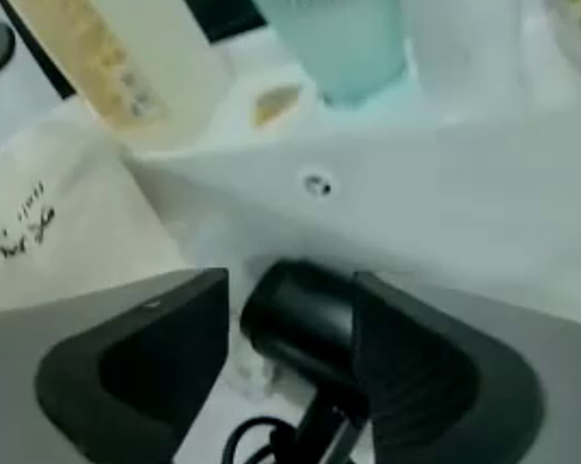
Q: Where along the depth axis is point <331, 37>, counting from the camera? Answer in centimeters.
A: About 13.6 cm.
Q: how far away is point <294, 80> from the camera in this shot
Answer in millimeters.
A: About 198 mm from the camera.
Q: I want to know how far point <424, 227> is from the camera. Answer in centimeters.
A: Roughly 17.5 cm from the viewpoint.
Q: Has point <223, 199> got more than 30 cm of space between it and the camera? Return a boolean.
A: False
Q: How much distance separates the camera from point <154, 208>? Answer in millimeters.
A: 278 mm, roughly.
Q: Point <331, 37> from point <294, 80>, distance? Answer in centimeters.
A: Just about 6.5 cm.
